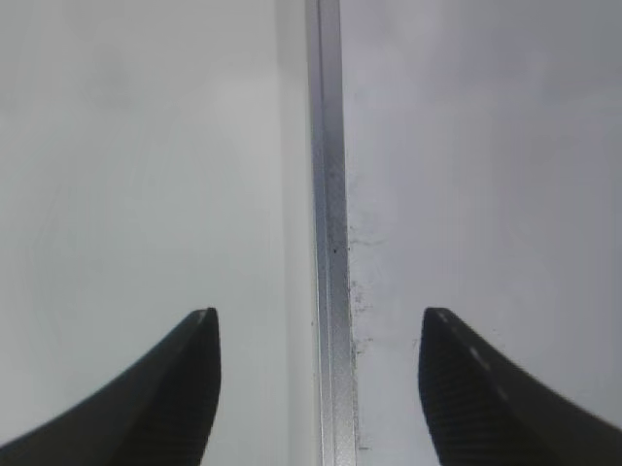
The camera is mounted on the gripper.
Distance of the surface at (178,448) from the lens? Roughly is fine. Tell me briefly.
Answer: Somewhere near 9 centimeters.
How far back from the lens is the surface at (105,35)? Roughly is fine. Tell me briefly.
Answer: Looks like 24 centimeters.
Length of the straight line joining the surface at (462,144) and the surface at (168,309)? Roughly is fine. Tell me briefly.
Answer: Close to 17 centimeters.
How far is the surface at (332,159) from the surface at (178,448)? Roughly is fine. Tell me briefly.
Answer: Just about 17 centimeters.
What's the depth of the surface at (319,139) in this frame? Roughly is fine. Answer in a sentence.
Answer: The surface at (319,139) sits about 24 centimeters away.
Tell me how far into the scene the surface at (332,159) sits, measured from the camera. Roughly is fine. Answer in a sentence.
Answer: It's roughly 24 centimeters from the lens.
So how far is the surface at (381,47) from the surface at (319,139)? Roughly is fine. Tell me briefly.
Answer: Looks like 6 centimeters.
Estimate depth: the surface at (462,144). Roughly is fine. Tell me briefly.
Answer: 24 centimeters or so.
